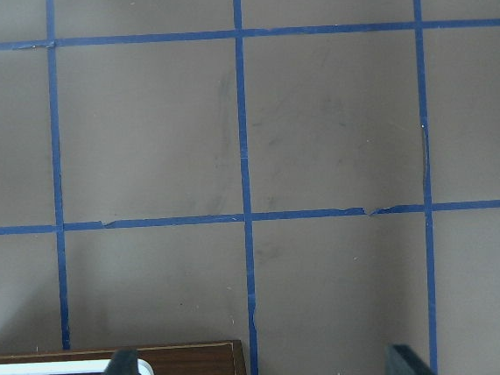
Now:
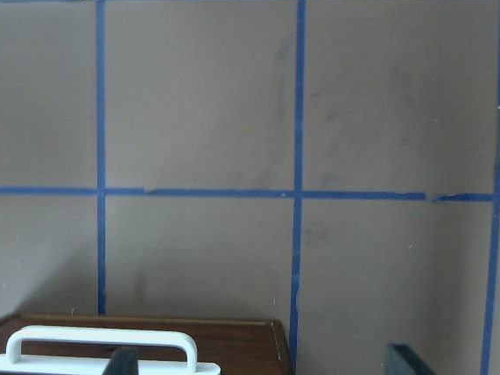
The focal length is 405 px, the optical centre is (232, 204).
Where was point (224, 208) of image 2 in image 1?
[179, 235]
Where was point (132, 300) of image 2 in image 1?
[96, 332]
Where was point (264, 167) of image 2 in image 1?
[214, 195]
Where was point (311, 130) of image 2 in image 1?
[255, 157]
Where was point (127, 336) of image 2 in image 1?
[86, 367]
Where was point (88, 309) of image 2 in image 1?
[53, 346]
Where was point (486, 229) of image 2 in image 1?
[422, 237]
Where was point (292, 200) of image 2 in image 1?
[242, 223]
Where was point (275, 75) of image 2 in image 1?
[218, 109]
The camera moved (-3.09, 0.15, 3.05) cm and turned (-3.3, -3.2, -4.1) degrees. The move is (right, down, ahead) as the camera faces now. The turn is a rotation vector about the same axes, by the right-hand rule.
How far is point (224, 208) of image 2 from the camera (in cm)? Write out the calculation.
Match in image 1: (179, 235)
Lens distortion: small
Without the rotation = (179, 235) rotated by (3.3, 3.2, 4.1) degrees = (201, 208)
Parallax in x = 201 − 224 = -23 px
Pixels from centre = 201 − 232 = -31 px
Depth = (focal length × move right − pixels from centre × move ahead) ÷ parallax = (405 × (-3.09) − (-31) × 3.05) ÷ (-23) = (-1251.45 − (-94.55)) ÷ (-23) = -1156.9 ÷ (-23) = 50.3 cm
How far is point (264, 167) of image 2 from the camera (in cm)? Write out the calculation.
Match in image 1: (214, 195)
Lens distortion: small
Without the rotation = (214, 195) rotated by (3.3, 3.2, 4.1) degrees = (238, 171)
Parallax in x = 238 − 264 = -26 px
Pixels from centre = 238 − 232 = 6 px
Depth = (focal length × move right − pixels from centre × move ahead) ÷ parallax = (405 × (-3.09) − 6 × 3.05) ÷ (-26) = (-1251.45 − 18.3) ÷ (-26) = -1269.75 ÷ (-26) = 48.8 cm
